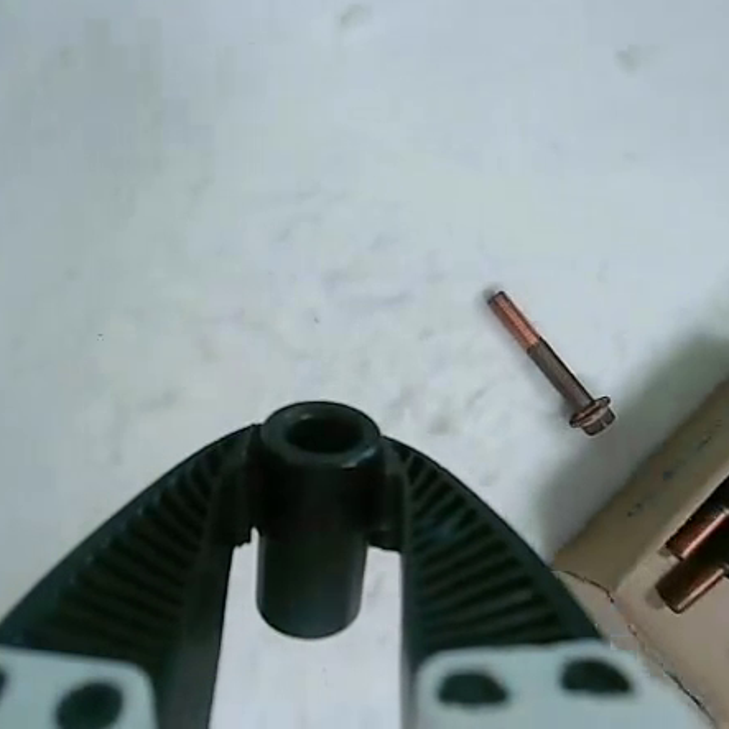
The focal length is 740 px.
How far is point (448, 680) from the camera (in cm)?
7.5
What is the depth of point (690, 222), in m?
0.345
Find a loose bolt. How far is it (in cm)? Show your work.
Location: (550, 361)
Endpoints: (497, 318), (605, 427)
Span in pixels = √((605 − 497)² + (427 − 318)²) = 153 px
Physical span ≈ 6.4 cm
Depth = focal length × physical span ÷ span in pixels = 740 × 6.4 ÷ 153 = 31.0 cm
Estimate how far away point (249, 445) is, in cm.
12.9
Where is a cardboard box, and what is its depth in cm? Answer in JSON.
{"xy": [693, 466], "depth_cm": 29.4}
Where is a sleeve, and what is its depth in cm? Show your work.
Location: (316, 573)
Endpoints: (329, 403), (329, 636)
Span in pixels = 636 − 403 = 233 px
Physical span ≈ 4.2 cm
Depth = focal length × physical span ÷ span in pixels = 740 × 4.2 ÷ 233 = 13.3 cm
